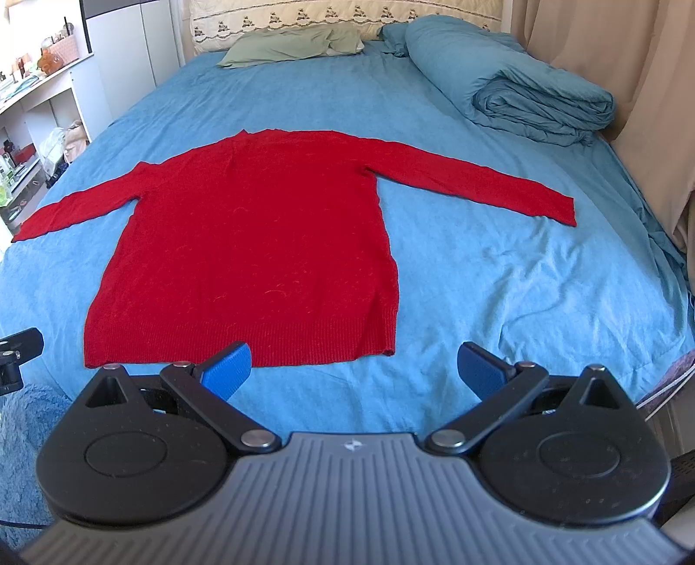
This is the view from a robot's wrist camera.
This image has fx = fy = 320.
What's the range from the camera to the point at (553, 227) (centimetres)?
49.8 cm.
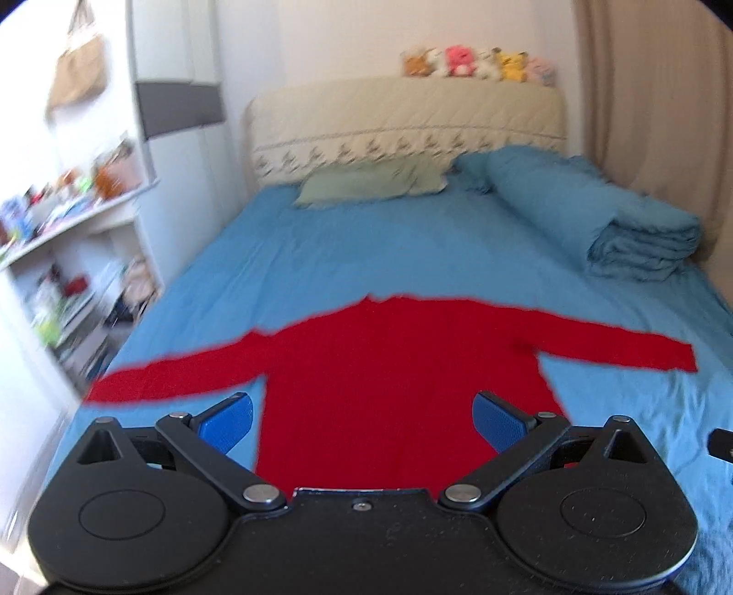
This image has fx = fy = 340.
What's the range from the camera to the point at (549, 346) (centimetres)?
54.1 cm.
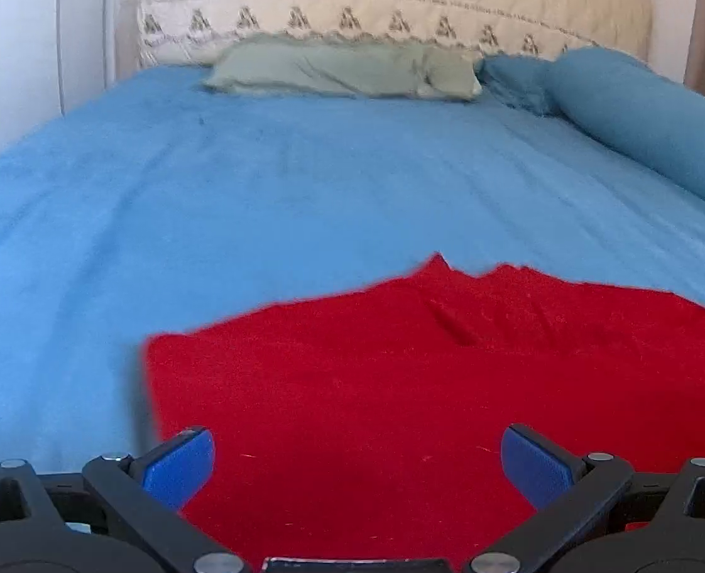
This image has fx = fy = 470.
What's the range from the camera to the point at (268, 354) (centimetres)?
23.4 cm.
